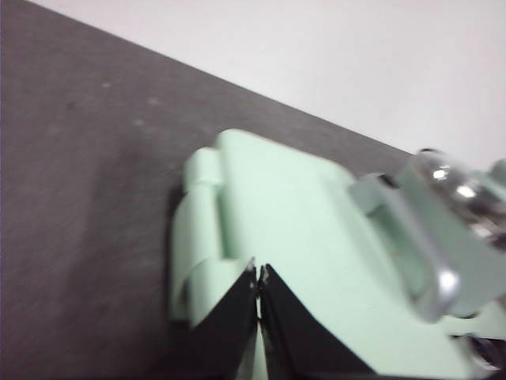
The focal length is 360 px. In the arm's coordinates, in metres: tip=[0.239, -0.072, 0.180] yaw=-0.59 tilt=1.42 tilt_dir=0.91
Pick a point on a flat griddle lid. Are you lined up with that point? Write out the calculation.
Flat griddle lid: at (316, 262)
Where the gripper would land if lowered vertically: below the image
Gap right in the image ≈ 0.071 m
Gap up in the image ≈ 0.101 m
Image right, in the arm's axes = (cos(yaw), sin(yaw)) = (cos(-0.59), sin(-0.59)) = (0.831, -0.556)
Image up, in the arm's axes = (-sin(yaw), cos(yaw)) = (0.556, 0.831)
Move = gap right × image right + gap up × image up = 0.071 × (0.831, -0.556) + 0.101 × (0.556, 0.831) = (0.115, 0.044) m
Target = tip + move = (0.239, -0.072) + (0.115, 0.044) = (0.354, -0.028) m
Distance to move = √(0.115² + 0.044²) = 0.123 m
Lined up (within 0.02 m)? 0.123 ≥ 0.02, so no
